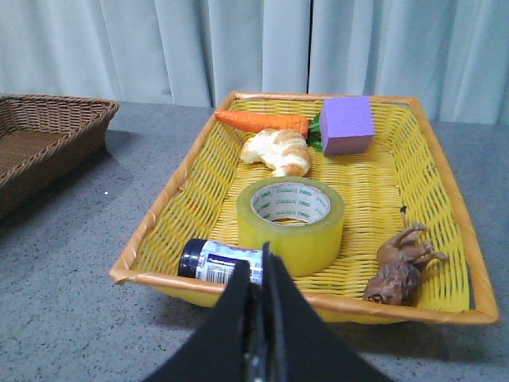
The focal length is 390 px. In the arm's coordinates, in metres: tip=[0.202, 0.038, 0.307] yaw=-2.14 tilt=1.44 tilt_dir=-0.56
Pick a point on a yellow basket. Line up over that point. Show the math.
Yellow basket: pixel (457, 239)
Spot straight below the gripper: below the image
Offset right in the image ≈ 0.168 m
Offset up in the image ≈ 0.193 m
Image right, in the arm's axes = (cos(yaw), sin(yaw)) = (cos(-2.14), sin(-2.14)) = (-0.539, -0.842)
Image up, in the arm's axes = (-sin(yaw), cos(yaw)) = (0.842, -0.539)
Move = offset right · image right + offset up · image up = 0.168 · (-0.539, -0.842) + 0.193 · (0.842, -0.539) = (0.072, -0.245) m
Goal = tip + move = (0.202, 0.038) + (0.072, -0.245) = (0.274, -0.207) m
Length of the move = √(0.072² + (-0.245)²) = 0.255 m
Already lined up (within 0.02 m)? 0.255 ≥ 0.02, so no
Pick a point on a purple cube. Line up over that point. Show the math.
Purple cube: pixel (347, 123)
Spot straight below the gripper: below the image
Offset right in the image ≈ 0.117 m
Offset up in the image ≈ 0.406 m
Image right, in the arm's axes = (cos(yaw), sin(yaw)) = (cos(-2.14), sin(-2.14)) = (-0.539, -0.842)
Image up, in the arm's axes = (-sin(yaw), cos(yaw)) = (0.842, -0.539)
Move = offset right · image right + offset up · image up = 0.117 · (-0.539, -0.842) + 0.406 · (0.842, -0.539) = (0.279, -0.317) m
Goal = tip + move = (0.202, 0.038) + (0.279, -0.317) = (0.481, -0.279) m
Length of the move = √(0.279² + (-0.317)²) = 0.422 m
Already lined up (within 0.02 m)? 0.422 ≥ 0.02, so no
